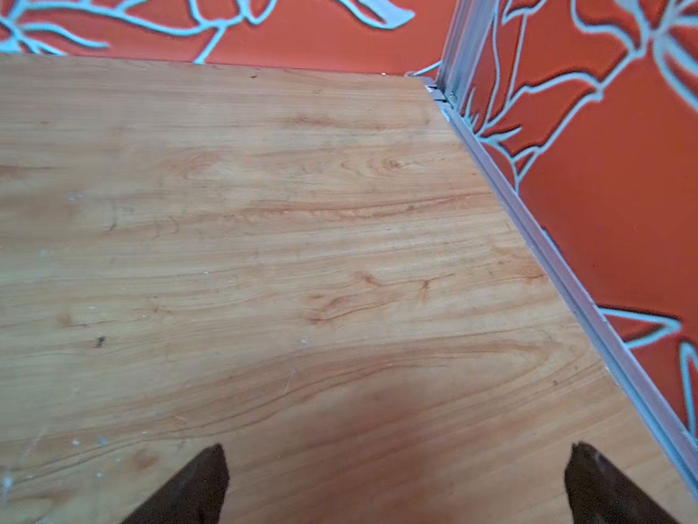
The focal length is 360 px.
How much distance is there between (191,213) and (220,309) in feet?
0.25

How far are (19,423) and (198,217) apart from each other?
12.9 centimetres

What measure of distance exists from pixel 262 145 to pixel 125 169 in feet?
0.32

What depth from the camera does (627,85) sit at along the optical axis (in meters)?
0.26

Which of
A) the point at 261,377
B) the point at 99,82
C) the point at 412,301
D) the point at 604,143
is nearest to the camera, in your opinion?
the point at 261,377

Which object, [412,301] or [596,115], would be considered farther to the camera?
[596,115]

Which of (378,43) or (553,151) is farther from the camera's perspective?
(378,43)

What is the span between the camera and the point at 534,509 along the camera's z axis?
6.50 inches

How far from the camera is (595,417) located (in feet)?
0.64

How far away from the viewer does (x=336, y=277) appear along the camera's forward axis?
0.24m

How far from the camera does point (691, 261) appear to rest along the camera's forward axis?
0.23 meters

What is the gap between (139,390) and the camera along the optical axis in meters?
0.19

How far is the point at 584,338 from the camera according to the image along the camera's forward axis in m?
0.23

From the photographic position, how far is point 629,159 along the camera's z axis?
262 mm

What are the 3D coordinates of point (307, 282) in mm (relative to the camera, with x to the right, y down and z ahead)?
(-25, 12, 232)

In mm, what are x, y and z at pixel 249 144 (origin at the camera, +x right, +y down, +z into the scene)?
(-80, -91, 308)

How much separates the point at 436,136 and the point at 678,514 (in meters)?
0.32

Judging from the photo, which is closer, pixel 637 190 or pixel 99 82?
pixel 637 190

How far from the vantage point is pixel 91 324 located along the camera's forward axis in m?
0.20

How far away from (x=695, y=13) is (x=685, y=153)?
0.280 ft

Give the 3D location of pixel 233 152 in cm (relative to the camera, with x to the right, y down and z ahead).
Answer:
(-8.9, -8.2, 29.9)

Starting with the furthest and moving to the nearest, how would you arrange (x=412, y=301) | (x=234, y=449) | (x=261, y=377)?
1. (x=412, y=301)
2. (x=261, y=377)
3. (x=234, y=449)

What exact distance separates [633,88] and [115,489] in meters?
0.40
